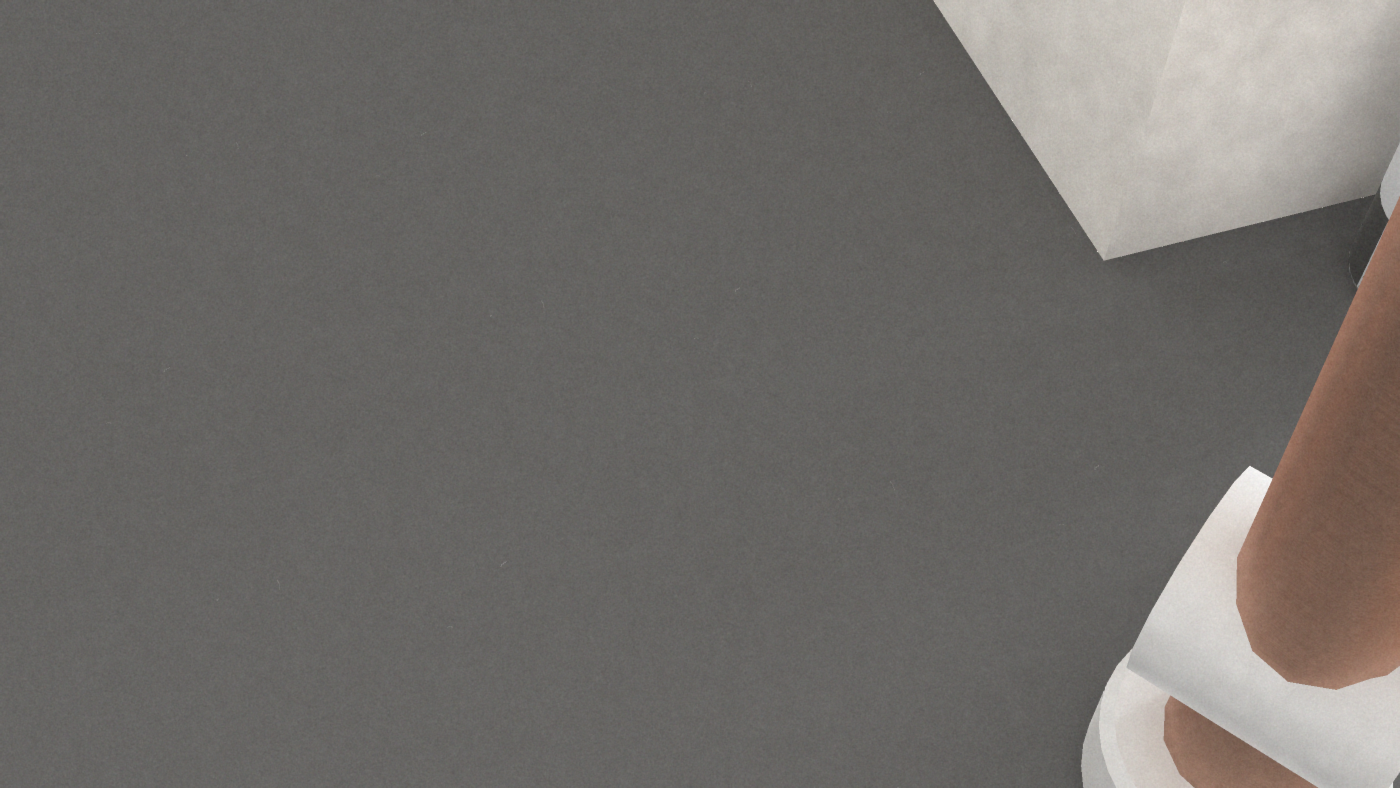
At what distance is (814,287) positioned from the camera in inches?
28.29

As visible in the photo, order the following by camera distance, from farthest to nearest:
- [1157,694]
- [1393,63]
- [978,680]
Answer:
1. [1393,63]
2. [978,680]
3. [1157,694]

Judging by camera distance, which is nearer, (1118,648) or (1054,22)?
(1118,648)

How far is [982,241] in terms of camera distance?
73.8cm

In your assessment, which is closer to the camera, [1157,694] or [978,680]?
[1157,694]

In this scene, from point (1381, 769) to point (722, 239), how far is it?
347mm

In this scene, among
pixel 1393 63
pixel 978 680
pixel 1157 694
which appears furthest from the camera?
pixel 1393 63

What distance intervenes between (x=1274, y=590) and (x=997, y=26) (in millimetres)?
376

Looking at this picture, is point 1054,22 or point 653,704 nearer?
point 653,704

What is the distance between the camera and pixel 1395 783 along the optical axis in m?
0.592

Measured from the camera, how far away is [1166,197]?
2.346 feet

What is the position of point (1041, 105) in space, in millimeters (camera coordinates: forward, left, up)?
(754, -142, 120)

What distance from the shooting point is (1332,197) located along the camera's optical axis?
75.5cm

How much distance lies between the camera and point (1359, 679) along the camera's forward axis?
18.67 inches

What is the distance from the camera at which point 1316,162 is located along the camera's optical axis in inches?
28.80

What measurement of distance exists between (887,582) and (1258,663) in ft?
0.554

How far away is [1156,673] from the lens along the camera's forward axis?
0.512m

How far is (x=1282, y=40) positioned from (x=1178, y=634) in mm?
271

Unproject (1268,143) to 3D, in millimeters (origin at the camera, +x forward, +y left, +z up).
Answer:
(711, -223, 98)

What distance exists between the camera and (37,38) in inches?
31.17

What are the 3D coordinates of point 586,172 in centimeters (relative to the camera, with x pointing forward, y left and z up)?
(75.4, 4.7, 9.2)

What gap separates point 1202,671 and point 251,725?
299 mm
